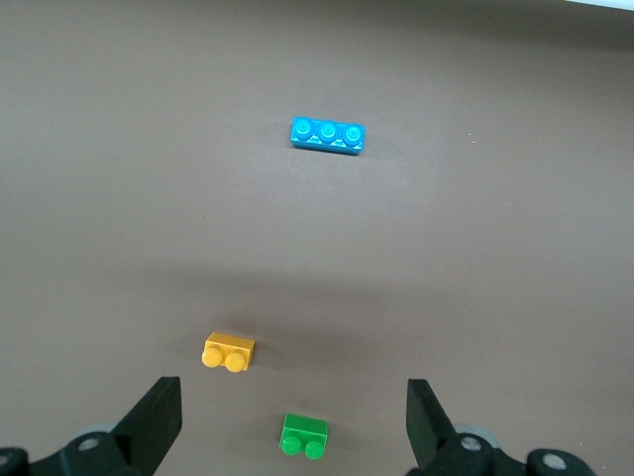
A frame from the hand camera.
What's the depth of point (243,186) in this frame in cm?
54 centimeters.
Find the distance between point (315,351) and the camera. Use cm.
56 centimeters.
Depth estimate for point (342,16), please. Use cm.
52 centimeters.
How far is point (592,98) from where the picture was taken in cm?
54 centimeters.
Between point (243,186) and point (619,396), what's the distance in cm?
64 centimeters.
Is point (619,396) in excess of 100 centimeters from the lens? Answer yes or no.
No.
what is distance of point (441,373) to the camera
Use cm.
57 centimeters.
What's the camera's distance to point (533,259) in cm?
56 centimeters.
